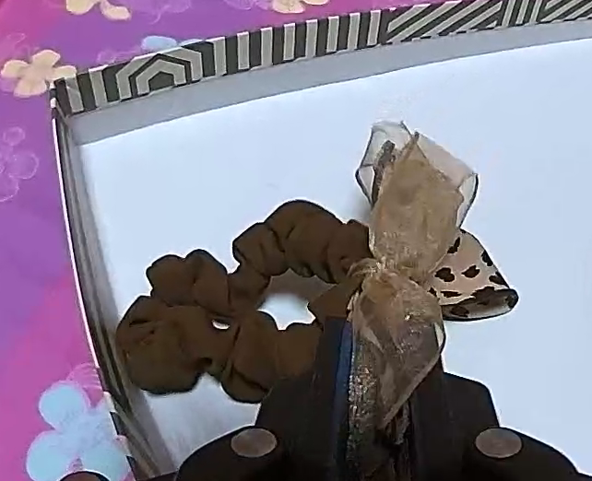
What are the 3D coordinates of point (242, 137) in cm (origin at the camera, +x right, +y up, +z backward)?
(-2.3, 4.3, -23.6)

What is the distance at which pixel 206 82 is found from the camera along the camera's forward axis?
231 mm

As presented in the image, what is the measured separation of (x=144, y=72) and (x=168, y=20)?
0.091m

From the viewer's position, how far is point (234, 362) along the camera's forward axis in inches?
6.35

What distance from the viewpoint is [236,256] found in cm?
19.1

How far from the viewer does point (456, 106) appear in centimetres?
25.6

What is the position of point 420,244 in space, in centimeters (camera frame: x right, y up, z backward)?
(2.8, -0.1, -12.5)

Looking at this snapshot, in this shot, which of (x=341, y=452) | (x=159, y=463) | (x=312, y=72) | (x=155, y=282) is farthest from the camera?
(x=312, y=72)

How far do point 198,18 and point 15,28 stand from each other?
112mm

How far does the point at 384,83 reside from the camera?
0.261 m

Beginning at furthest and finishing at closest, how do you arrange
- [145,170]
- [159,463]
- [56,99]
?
[145,170]
[56,99]
[159,463]

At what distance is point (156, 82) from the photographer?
0.221 metres

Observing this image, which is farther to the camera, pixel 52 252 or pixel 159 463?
pixel 52 252

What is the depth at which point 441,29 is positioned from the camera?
0.849ft

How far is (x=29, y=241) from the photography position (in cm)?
20.2

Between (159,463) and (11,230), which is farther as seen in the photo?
(11,230)

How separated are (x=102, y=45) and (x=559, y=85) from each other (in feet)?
0.809

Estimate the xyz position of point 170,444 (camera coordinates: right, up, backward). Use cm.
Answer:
(-3.9, -6.1, -16.0)

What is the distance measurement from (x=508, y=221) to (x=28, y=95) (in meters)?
0.230

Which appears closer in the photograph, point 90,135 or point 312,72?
point 90,135

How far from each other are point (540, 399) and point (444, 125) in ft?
0.432

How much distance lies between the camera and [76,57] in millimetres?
271

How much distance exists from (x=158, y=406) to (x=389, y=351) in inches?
3.64
